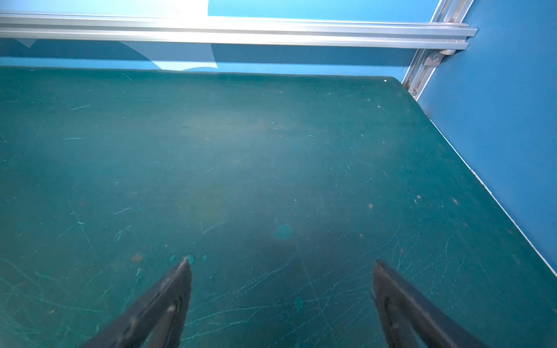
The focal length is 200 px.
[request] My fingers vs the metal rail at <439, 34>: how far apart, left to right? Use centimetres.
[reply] 27.3cm to the right
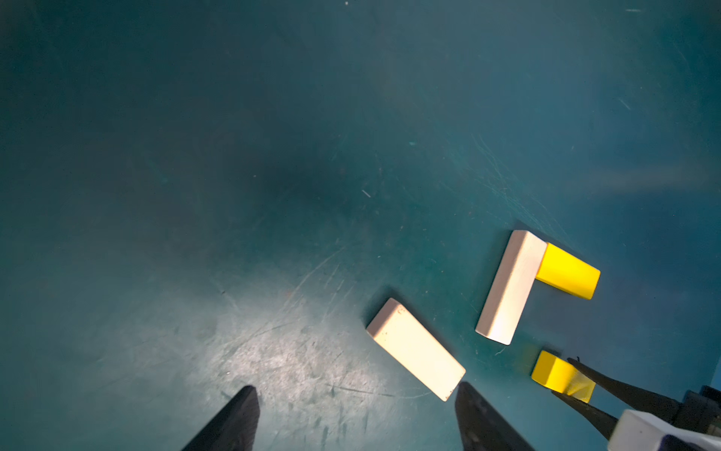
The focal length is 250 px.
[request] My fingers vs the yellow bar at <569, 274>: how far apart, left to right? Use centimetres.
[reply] 19.2cm to the right
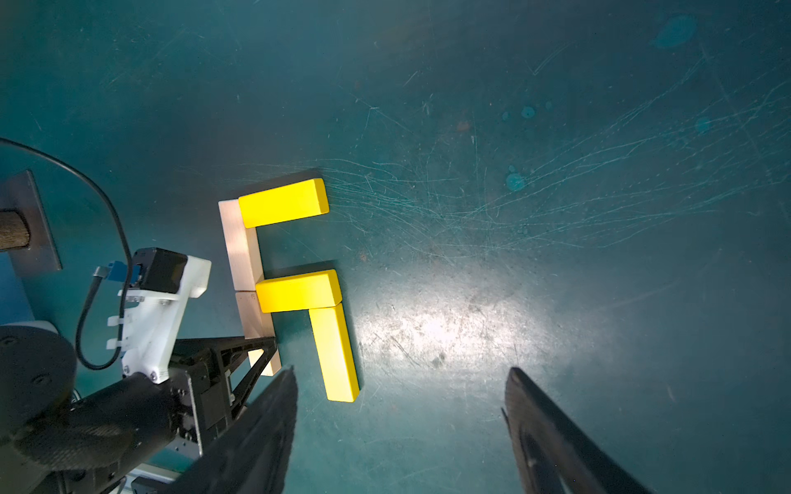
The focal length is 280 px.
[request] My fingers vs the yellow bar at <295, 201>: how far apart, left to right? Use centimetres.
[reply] 9.0cm to the left
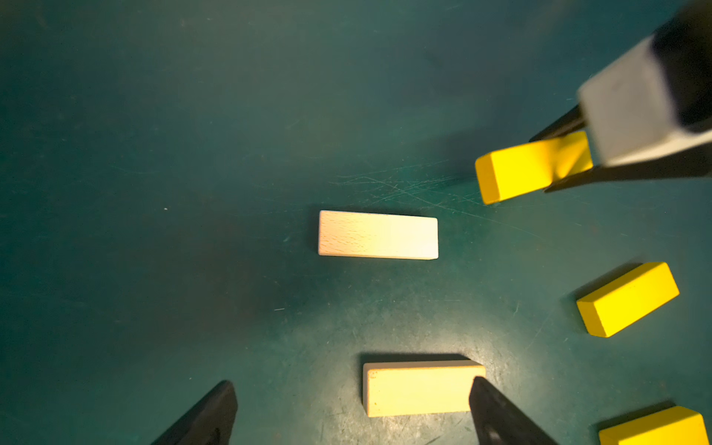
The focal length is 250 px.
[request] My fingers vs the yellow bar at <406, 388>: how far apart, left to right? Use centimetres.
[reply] 3.5cm to the right
